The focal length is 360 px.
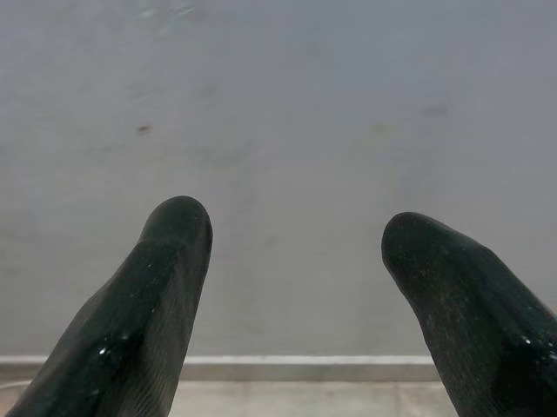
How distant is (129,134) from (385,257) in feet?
1.719

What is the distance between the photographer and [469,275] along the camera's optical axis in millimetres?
68

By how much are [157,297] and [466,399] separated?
6.2cm

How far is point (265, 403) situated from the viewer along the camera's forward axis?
33.09 inches

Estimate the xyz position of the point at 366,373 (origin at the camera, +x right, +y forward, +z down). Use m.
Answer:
(0.207, 0.855, 0.402)

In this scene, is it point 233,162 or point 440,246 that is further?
point 233,162

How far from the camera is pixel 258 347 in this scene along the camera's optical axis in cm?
82.2

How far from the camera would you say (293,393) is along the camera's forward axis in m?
0.858

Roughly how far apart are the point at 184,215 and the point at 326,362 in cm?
84.7

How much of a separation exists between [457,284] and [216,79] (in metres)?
0.485

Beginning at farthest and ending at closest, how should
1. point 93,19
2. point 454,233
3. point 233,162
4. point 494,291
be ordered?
point 233,162 → point 93,19 → point 454,233 → point 494,291

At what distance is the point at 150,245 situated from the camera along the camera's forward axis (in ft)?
0.242

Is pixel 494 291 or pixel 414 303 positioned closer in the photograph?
pixel 494 291

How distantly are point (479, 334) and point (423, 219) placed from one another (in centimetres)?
3.6

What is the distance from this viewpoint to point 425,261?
0.270 feet

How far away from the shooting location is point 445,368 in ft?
0.248

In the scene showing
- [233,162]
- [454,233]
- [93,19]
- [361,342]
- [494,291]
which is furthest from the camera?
[361,342]

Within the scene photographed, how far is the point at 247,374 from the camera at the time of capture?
86.0 centimetres

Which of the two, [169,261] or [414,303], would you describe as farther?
[414,303]

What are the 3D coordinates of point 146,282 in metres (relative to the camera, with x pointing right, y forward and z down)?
(-0.024, 0.063, 0.013)

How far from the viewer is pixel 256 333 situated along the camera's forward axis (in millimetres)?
796

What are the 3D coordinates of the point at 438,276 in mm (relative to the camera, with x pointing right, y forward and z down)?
(34, 77, 15)

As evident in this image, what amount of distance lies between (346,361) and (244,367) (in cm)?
24.5
